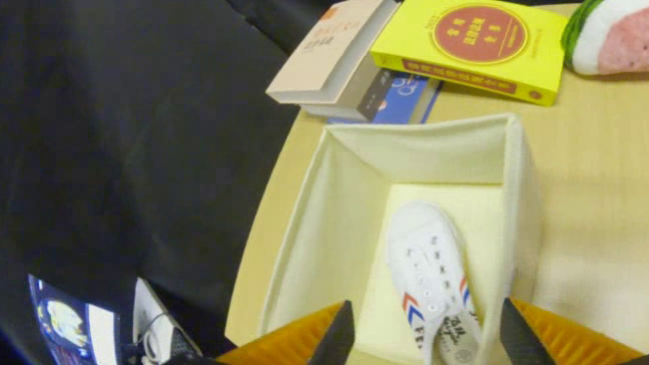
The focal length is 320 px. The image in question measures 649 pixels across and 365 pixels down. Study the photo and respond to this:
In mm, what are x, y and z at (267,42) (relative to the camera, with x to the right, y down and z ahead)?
(-209, -478, 900)

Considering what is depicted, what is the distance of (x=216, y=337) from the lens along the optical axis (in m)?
0.995

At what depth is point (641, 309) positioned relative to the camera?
0.167 meters

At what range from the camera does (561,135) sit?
1.011 ft

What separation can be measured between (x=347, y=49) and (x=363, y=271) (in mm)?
378

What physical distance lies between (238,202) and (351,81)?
0.655 m

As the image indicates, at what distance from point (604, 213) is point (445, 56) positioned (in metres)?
0.306

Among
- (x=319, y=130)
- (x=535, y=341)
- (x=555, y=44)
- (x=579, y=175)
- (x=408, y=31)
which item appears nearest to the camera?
(x=535, y=341)

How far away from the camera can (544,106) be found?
339 mm

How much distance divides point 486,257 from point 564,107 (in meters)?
0.249

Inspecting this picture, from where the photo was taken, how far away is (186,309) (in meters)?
0.923

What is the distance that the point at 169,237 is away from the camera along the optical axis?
2.841 ft

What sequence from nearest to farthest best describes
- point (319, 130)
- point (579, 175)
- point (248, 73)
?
point (579, 175) → point (319, 130) → point (248, 73)

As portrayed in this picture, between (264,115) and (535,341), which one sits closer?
(535,341)

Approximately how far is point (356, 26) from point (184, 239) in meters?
0.800

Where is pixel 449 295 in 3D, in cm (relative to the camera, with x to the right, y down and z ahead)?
(11.5, 13.0, 28.1)

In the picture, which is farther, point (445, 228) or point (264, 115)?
point (264, 115)

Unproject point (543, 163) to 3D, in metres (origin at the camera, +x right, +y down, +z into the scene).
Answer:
(0.251, -0.025, 0.311)

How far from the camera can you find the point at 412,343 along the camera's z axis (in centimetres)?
31.7

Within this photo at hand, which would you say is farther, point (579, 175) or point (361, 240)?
point (361, 240)

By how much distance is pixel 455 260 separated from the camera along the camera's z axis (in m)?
0.295

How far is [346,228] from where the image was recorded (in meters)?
0.363

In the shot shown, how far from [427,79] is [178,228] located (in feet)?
2.669
